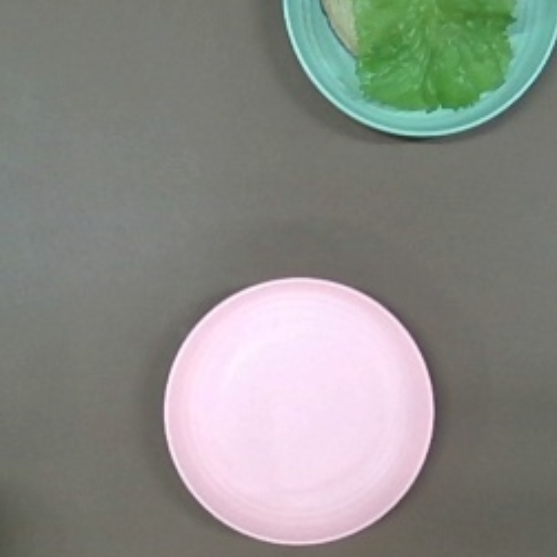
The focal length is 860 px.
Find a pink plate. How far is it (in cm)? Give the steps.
Position in the image: (300, 413)
Endpoints: (165, 411), (433, 411)
Apparent size = 433 - 165 = 268 px
Physical size ≈ 19.7 cm
Depth = focal length · physical size / apparent size = 860 · 19.7 / 268 = 63.2 cm
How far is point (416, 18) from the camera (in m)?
0.585
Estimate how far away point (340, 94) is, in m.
0.609
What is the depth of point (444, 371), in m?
0.653
